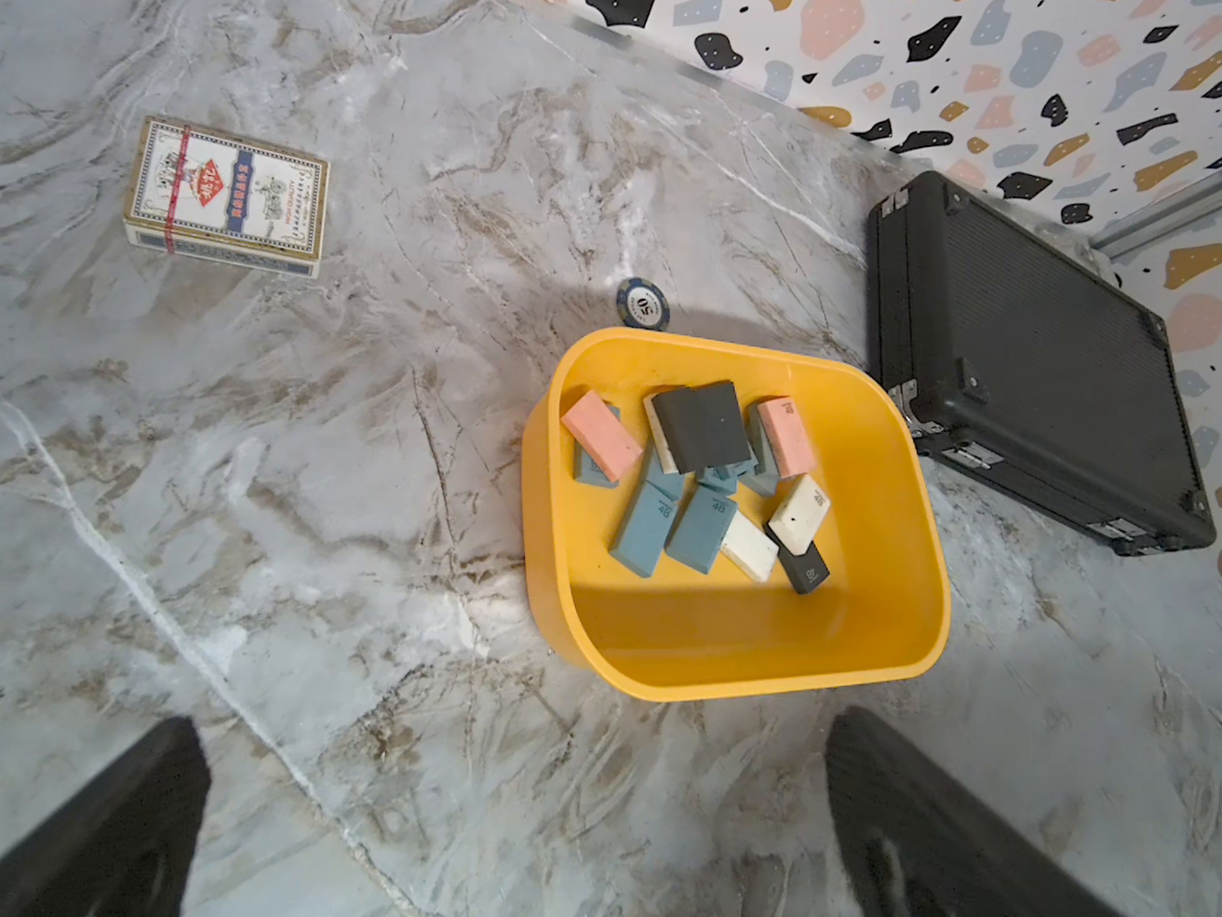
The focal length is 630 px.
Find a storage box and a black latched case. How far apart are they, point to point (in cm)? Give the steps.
Storage box: pixel (244, 209), depth ~ 31.1 cm
Black latched case: pixel (1020, 359), depth ~ 45.9 cm
Offset in the image plane ~ 50.8 cm
Depth offset = 45.9 - 31.1 = 14.8 cm
Distance = sqrt(offset in the image plane**2 + depth offset**2) = sqrt(50.8**2 + 14.8**2) = 52.9 cm
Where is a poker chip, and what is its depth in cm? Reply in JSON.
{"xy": [641, 302], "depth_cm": 41.3}
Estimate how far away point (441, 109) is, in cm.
40.4
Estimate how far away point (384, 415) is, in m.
0.33
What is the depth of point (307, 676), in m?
0.28
